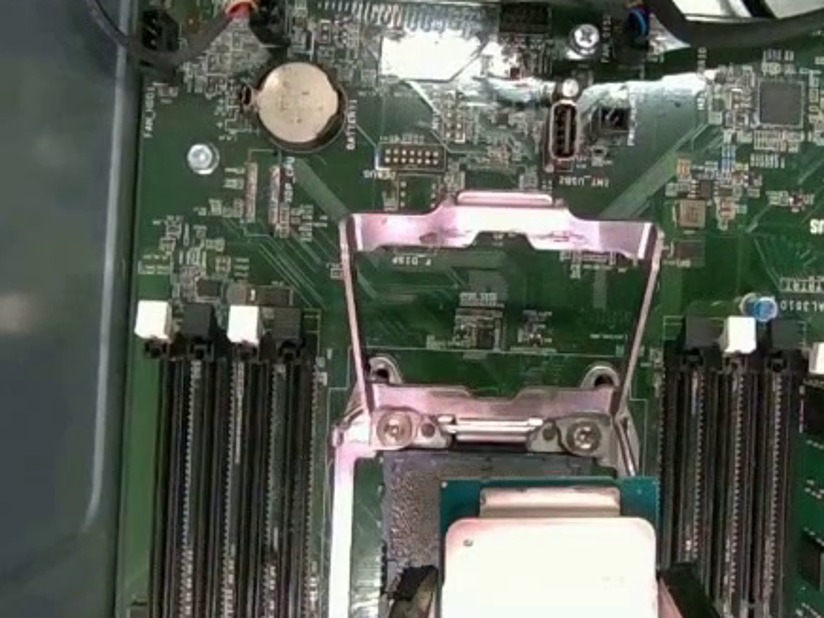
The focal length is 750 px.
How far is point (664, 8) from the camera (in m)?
0.166
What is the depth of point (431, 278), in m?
0.189
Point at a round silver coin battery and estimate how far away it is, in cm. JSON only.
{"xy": [297, 106], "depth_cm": 18.2}
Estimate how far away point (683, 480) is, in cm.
18.6
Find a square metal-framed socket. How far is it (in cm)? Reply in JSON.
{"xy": [397, 524], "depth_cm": 18.2}
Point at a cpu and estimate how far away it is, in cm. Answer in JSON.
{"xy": [547, 613], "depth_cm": 14.4}
